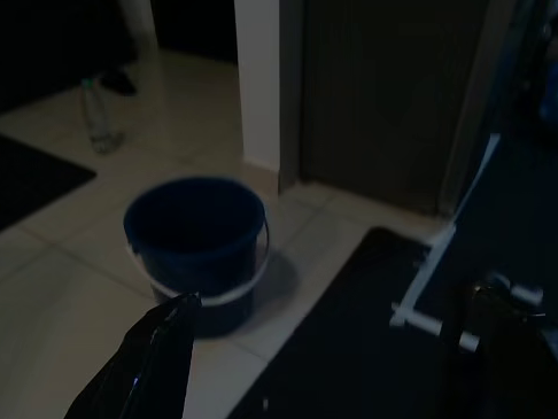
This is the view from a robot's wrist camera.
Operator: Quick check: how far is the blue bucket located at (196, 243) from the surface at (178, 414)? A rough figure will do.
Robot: 932 mm
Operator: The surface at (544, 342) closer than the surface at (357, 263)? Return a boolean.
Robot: true
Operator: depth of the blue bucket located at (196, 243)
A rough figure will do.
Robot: 1009 mm
